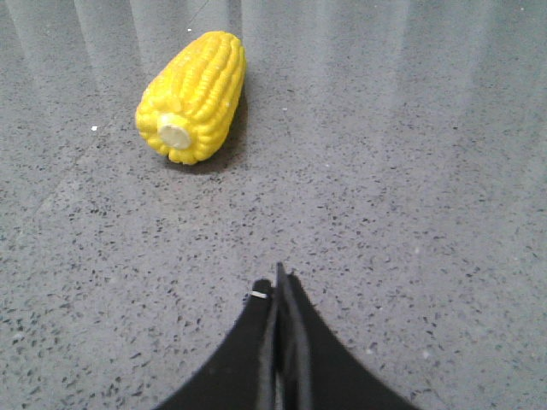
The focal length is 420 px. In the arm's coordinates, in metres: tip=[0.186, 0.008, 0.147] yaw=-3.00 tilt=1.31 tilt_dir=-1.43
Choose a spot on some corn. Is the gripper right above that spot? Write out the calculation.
Corn: pixel (194, 94)
Where the gripper would land: (285, 389)
Error right in the picture ≈ -0.043 m
Error up in the picture ≈ 0.137 m
Picture right, in the arm's axes = (cos(yaw), sin(yaw)) = (cos(-3.00), sin(-3.00)) = (-0.990, -0.141)
Picture up, in the arm's axes = (-sin(yaw), cos(yaw)) = (0.141, -0.990)
Move = error right × picture right + error up × picture up = -0.043 × (-0.990, -0.141) + 0.137 × (0.141, -0.990) = (0.062, -0.130) m
Target = tip + move = (0.186, 0.008) + (0.062, -0.130) = (0.248, -0.122) m
Length of the move = √(0.062² + (-0.130)²) = 0.144 m
Lined up (within 0.02 m)? 0.144 ≥ 0.02, so no
